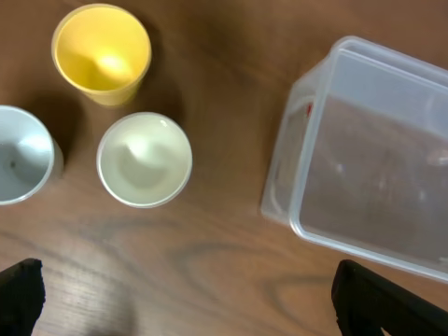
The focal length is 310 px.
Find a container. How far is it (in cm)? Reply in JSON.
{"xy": [371, 187], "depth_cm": 37.4}
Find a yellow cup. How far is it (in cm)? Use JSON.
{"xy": [100, 42], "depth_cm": 29.9}
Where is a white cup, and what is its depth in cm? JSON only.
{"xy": [2, 153], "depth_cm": 30.0}
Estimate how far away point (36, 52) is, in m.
0.321
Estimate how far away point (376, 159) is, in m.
0.377
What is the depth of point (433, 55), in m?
0.401
